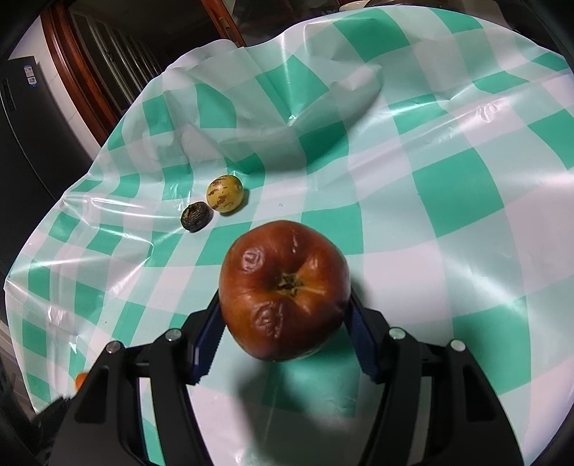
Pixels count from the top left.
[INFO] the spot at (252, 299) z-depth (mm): 86
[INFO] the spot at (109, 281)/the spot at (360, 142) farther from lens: spot at (109, 281)
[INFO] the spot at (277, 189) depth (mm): 255
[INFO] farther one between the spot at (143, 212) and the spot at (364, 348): spot at (143, 212)
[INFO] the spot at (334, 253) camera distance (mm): 102
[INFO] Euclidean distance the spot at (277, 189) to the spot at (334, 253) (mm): 169
